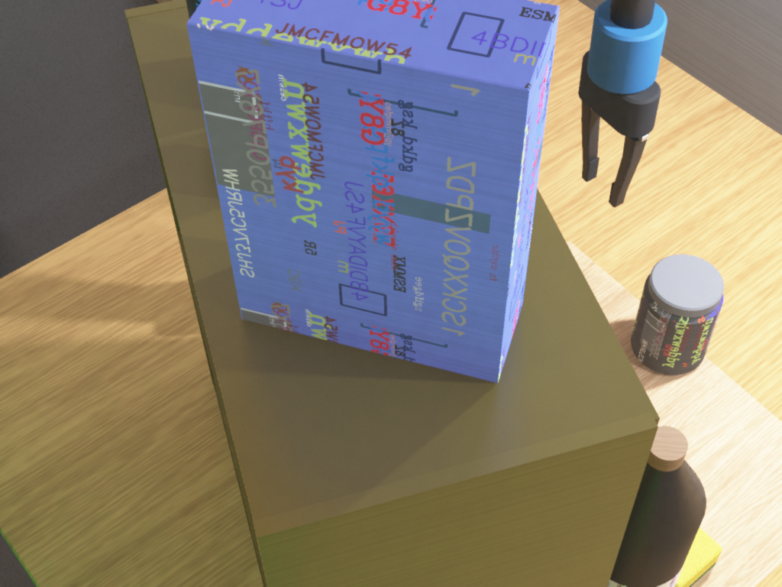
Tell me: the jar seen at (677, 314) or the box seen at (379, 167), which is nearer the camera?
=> the box
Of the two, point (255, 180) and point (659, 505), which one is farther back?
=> point (659, 505)
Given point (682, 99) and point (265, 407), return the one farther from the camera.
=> point (682, 99)
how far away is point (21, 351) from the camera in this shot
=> 129.2 centimetres
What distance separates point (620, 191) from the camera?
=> 124.1 centimetres
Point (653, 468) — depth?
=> 85.2 centimetres
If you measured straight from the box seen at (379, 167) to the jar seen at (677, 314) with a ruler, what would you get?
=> 70.0 centimetres
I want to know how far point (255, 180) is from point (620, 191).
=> 73.0 centimetres
